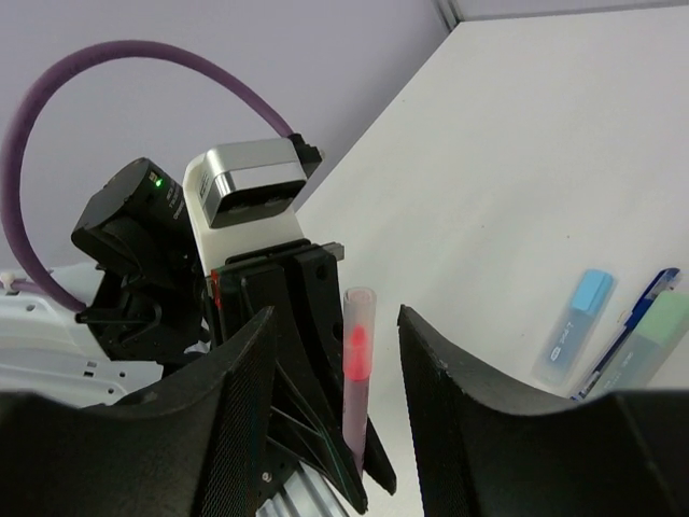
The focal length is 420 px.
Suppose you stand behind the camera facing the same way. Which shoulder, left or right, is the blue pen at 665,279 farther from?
Left.
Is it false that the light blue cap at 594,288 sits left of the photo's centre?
Yes.
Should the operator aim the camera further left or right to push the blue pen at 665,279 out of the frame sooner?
Left.
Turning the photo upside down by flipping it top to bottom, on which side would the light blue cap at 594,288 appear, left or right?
Right.
